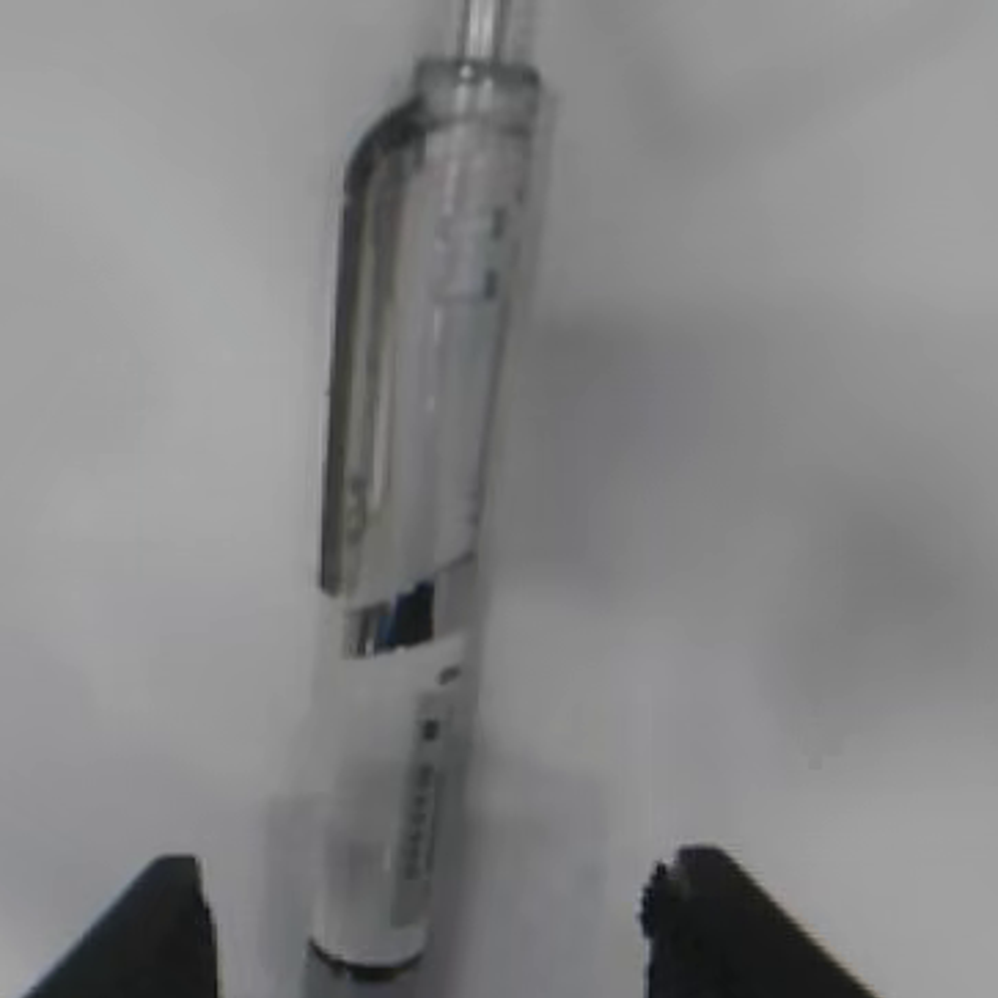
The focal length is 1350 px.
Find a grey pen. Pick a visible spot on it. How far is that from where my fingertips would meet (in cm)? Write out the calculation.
Where the fingertips would meet: pixel (426, 889), depth ≈ 12.1 cm
Grey pen: pixel (438, 207), depth ≈ 11.8 cm
Ahead = object depth − fingertip depth = 11.8 − 12.1 = -0.3 cm
Right of the fingertips ≈ 0.1 cm
Down from the fingertips ≈ -6.0 cm
Straight-line distance = √(ahead² + right² + down²) = √((-0.3)² + 0.1² + (-6.0)²) = 6.0 cm
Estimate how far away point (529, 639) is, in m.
0.13
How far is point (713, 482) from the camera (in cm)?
12.7
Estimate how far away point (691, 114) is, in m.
0.12
